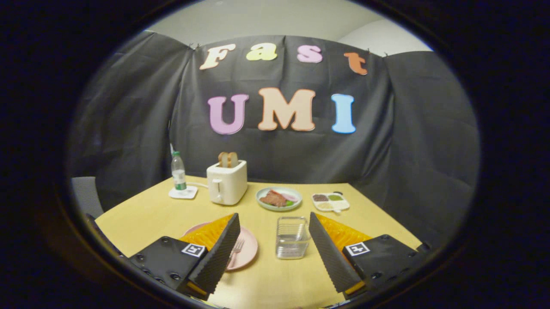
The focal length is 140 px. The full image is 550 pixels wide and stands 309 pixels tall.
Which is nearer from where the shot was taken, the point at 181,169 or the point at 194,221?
the point at 194,221

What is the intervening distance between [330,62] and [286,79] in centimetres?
39.8

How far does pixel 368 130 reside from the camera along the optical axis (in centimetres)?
77.3

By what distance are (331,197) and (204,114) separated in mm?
971

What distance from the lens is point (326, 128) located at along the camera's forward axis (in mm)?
840

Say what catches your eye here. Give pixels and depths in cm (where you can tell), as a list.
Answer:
- divided tray [330,201]: 55.2 cm
- pink plate [248,250]: 28.1 cm
- white coaster [183,192]: 53.8 cm
- wire cutlery holder [292,237]
- bottle [178,171]: 50.8 cm
- toaster [226,182]: 49.2 cm

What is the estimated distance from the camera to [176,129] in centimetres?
84.2

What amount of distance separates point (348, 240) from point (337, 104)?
0.936m

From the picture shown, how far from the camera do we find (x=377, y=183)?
820mm

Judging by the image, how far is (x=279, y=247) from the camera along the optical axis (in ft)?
0.787

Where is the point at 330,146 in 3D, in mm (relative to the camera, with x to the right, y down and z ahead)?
(333, -104, 861)

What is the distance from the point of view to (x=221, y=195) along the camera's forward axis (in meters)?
0.499

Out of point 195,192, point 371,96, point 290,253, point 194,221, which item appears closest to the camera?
point 290,253

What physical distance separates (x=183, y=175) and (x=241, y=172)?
0.280 m

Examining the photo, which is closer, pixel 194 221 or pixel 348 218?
pixel 194 221

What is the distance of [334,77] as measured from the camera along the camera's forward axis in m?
0.762

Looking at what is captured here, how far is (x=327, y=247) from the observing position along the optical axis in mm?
83

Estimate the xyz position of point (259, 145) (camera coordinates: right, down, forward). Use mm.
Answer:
(-120, -108, 876)
